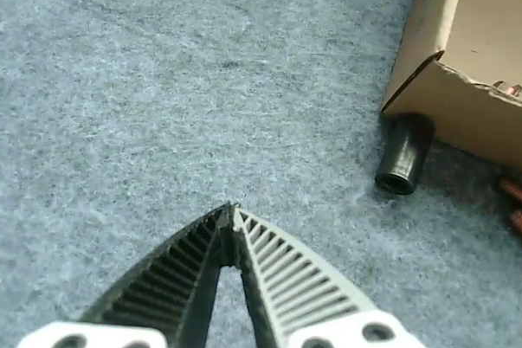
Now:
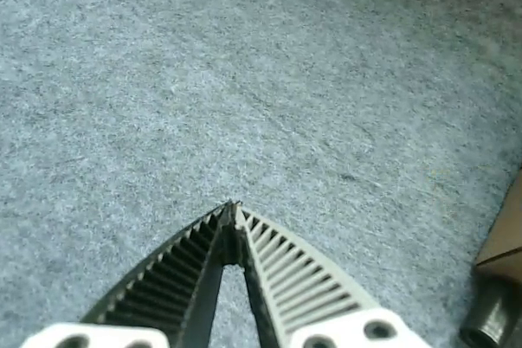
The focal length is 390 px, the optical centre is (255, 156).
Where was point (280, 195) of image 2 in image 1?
[157, 106]
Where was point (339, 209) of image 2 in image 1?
[227, 100]
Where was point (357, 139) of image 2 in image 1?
[233, 20]
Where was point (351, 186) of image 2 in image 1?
[235, 73]
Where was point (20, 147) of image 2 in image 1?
out of view
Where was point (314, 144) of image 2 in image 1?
[184, 39]
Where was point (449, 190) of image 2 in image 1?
[343, 44]
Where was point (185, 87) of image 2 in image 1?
[16, 22]
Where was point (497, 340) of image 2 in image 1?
[407, 177]
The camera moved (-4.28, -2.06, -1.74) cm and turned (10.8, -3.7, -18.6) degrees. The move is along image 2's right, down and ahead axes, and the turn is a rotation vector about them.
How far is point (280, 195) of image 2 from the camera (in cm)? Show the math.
In image 1: (157, 106)
Lens distortion: small
With the camera's turn undone = (157, 106) rotated by (-10.8, 3.7, 18.6) degrees = (193, 155)
Parallax in x = 193 − 280 = -87 px
Pixels from centre = 193 − 255 = -62 px
Depth = (focal length × move right − pixels from centre × move ahead) / parallax = (390 × (-4.28) − (-62) × (-1.74)) / (-87) = (-1669.2 − 107.88) / (-87) = -1777.08 / (-87) = 20.4 cm
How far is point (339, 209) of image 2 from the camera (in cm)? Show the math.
In image 1: (227, 100)
Lens distortion: small
With the camera's turn undone = (227, 100) rotated by (-10.8, 3.7, 18.6) degrees = (259, 171)
Parallax in x = 259 − 339 = -80 px
Pixels from centre = 259 − 255 = 4 px
Depth = (focal length × move right − pixels from centre × move ahead) / parallax = (390 × (-4.28) − 4 × (-1.74)) / (-80) = (-1669.2 − (-6.96)) / (-80) = -1662.24 / (-80) = 20.8 cm
